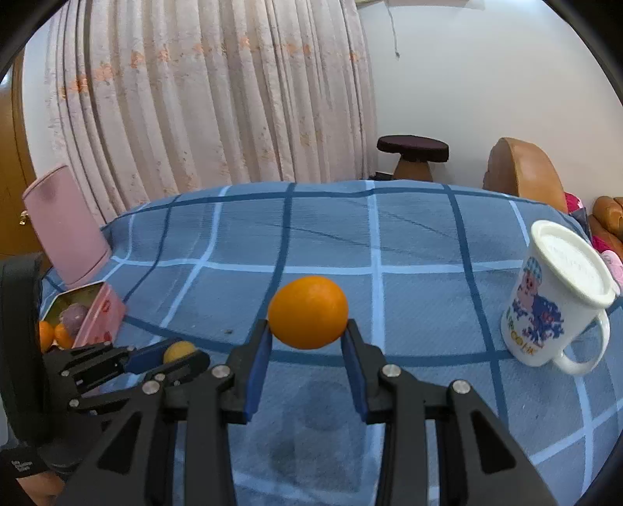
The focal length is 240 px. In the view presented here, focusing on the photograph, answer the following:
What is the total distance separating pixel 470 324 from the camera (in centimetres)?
17.2

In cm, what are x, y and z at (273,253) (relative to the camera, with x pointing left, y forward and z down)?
(3.7, 28.1, -1.6)

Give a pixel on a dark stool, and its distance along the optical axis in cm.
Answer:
[412, 150], 153.1 cm

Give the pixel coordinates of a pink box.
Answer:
(64, 230)

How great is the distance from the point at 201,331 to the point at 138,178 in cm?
98.2

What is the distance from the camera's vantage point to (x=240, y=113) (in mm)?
1104

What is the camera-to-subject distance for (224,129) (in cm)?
106.8

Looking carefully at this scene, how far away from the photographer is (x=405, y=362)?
15.8cm

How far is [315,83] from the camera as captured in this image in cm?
136.2

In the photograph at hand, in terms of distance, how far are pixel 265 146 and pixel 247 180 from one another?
225 mm

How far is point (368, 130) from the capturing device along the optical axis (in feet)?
6.492

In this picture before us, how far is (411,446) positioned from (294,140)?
1639mm

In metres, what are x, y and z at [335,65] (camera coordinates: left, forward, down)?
(-0.255, 1.414, -1.641)

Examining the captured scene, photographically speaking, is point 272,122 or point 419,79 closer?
point 272,122

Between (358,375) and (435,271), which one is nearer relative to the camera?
(358,375)

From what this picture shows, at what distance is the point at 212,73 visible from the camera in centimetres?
85.6

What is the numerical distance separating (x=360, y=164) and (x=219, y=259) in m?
2.162

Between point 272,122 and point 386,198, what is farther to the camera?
point 272,122

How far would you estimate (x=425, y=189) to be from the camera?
0.845 feet
